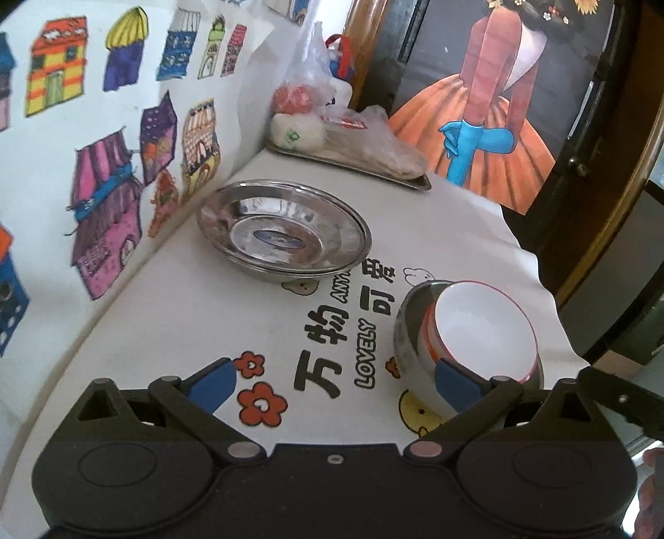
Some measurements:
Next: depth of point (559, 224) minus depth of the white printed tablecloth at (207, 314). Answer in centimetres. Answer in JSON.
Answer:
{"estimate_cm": 71.3}
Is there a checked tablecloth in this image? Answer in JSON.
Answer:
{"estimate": false}
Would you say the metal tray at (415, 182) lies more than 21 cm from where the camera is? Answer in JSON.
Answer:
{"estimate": true}
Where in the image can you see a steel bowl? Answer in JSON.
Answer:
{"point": [409, 331]}
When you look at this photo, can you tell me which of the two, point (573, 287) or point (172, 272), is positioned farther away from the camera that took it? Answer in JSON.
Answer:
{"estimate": "point (573, 287)"}
